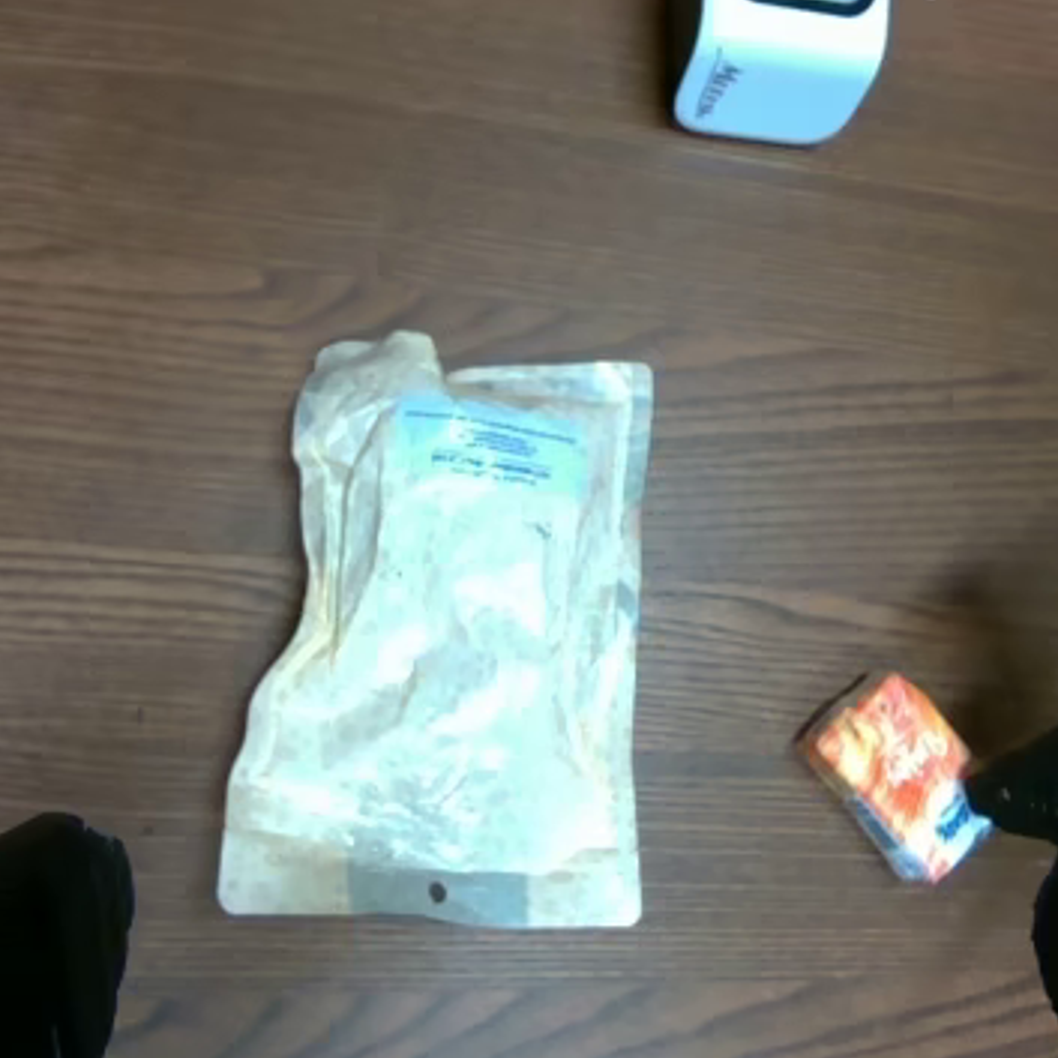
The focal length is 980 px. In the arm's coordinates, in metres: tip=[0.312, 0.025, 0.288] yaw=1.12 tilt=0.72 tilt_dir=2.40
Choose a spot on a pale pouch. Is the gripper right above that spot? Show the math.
Pale pouch: at (433, 792)
Spot straight below the gripper: (384, 788)
Offset right in the image ≈ 0.018 m
Offset up in the image ≈ 0.000 m
Image right, in the arm's axes = (cos(yaw), sin(yaw)) = (cos(1.12), sin(1.12)) = (0.436, 0.900)
Image up, in the arm's axes = (-sin(yaw), cos(yaw)) = (-0.900, 0.436)
Move = offset right × image right + offset up × image up = 0.018 × (0.436, 0.900) + 0.000 × (-0.900, 0.436) = (0.008, 0.016) m
New position = tip + move = (0.312, 0.025) + (0.008, 0.016) = (0.320, 0.041) m
Length of the move = √(0.008² + 0.016²) = 0.018 m
Lined up (within 0.02 m)? 0.018 < 0.02, so yes
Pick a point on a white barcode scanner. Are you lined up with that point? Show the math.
White barcode scanner: at (780, 46)
Spot straight below the gripper: (384, 788)
Offset right in the image ≈ 0.153 m
Offset up in the image ≈ 0.316 m
Image right, in the arm's axes = (cos(yaw), sin(yaw)) = (cos(1.12), sin(1.12)) = (0.436, 0.900)
Image up, in the arm's axes = (-sin(yaw), cos(yaw)) = (-0.900, 0.436)
Move = offset right × image right + offset up × image up = 0.153 × (0.436, 0.900) + 0.316 × (-0.900, 0.436) = (-0.218, 0.275) m
New position = tip + move = (0.312, 0.025) + (-0.218, 0.275) = (0.094, 0.300) m
Length of the move = √((-0.218)² + 0.275²) = 0.351 m
Lined up (within 0.02 m)? 0.351 ≥ 0.02, so no
